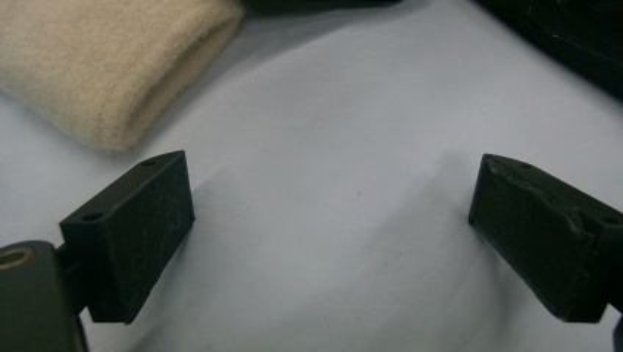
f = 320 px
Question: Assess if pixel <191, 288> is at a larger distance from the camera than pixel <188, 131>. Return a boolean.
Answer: False

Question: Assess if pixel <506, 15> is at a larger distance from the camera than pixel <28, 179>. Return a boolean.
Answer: True

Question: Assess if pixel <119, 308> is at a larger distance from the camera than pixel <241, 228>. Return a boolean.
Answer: False

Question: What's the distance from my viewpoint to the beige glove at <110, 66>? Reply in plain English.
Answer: The beige glove at <110, 66> is at a depth of 9.8 cm.

